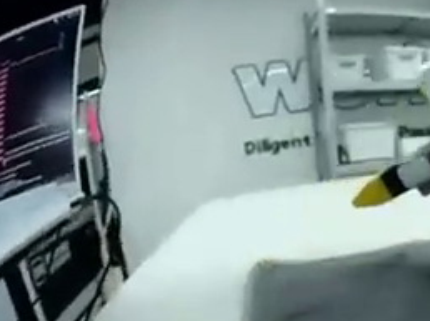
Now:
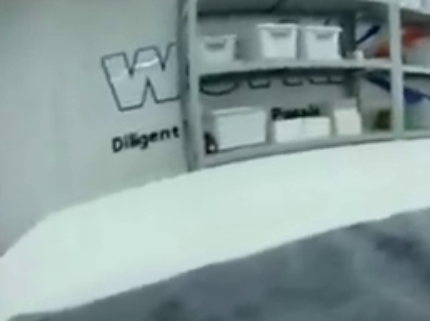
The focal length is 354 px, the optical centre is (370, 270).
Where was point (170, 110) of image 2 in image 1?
[302, 120]
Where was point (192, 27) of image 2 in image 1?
[324, 46]
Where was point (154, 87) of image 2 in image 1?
[285, 98]
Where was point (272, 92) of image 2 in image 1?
[398, 110]
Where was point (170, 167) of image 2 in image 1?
[302, 173]
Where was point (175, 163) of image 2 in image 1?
[307, 170]
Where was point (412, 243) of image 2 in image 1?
out of view
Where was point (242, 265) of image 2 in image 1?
out of view
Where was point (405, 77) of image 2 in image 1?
out of view
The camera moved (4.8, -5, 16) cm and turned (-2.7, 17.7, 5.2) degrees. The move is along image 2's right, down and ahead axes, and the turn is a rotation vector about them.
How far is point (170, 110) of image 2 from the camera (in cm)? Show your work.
Same point in image 1: (302, 120)
Lens distortion: too large to triangulate
Depth ≈ 209.3 cm
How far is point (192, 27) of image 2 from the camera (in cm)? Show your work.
Same point in image 1: (324, 46)
Lens distortion: too large to triangulate
Depth ≈ 150.0 cm
